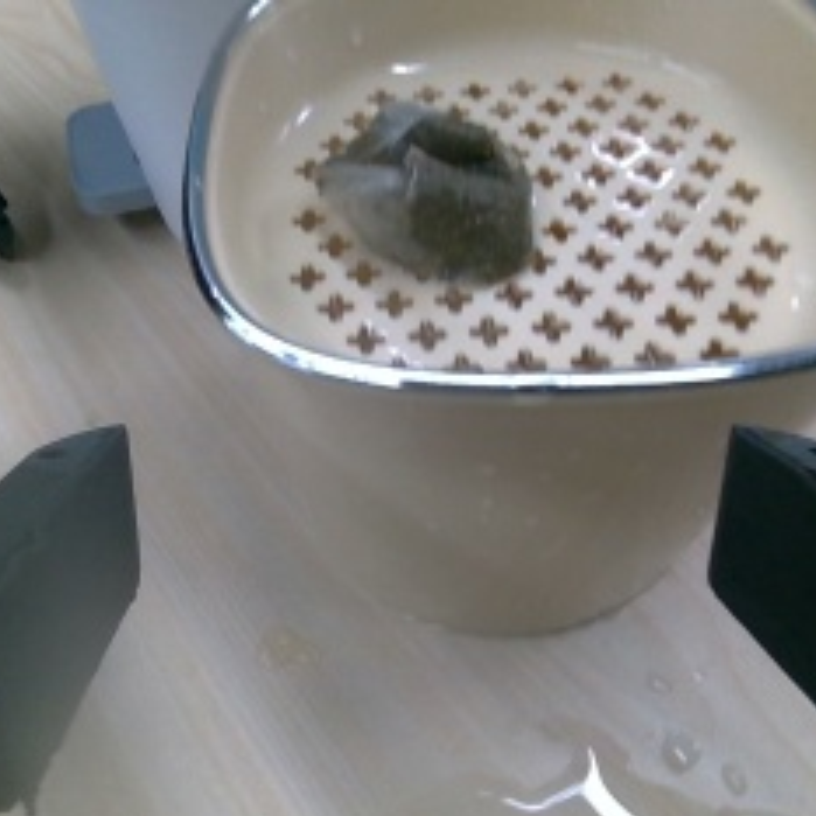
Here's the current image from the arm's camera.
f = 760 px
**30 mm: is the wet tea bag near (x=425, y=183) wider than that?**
yes

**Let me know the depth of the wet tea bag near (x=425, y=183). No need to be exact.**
about 15 cm

